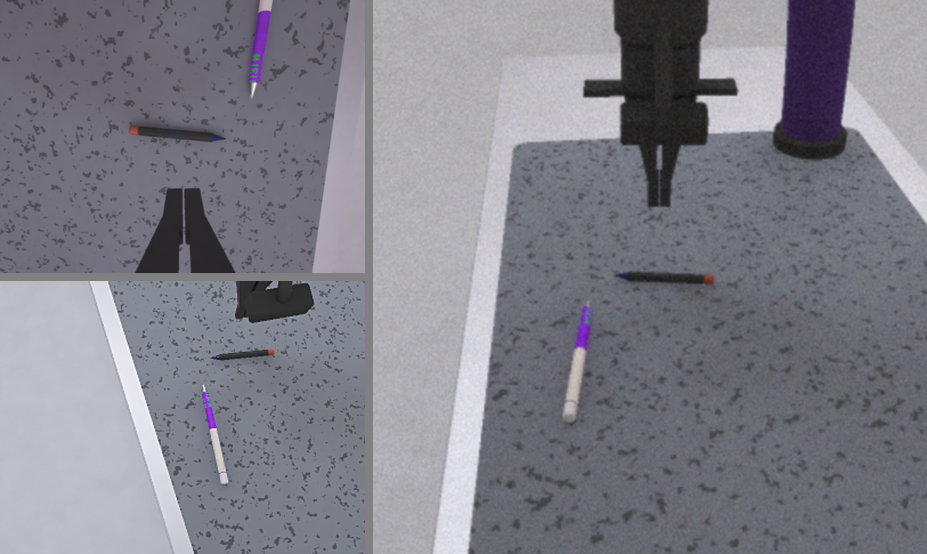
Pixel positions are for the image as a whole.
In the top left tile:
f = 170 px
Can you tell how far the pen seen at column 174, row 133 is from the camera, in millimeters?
161
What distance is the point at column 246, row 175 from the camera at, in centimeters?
18
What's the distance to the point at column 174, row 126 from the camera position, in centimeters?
17
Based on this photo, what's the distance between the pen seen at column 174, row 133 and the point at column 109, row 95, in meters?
0.07
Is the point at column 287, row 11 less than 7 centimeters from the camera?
no
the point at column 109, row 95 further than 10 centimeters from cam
yes
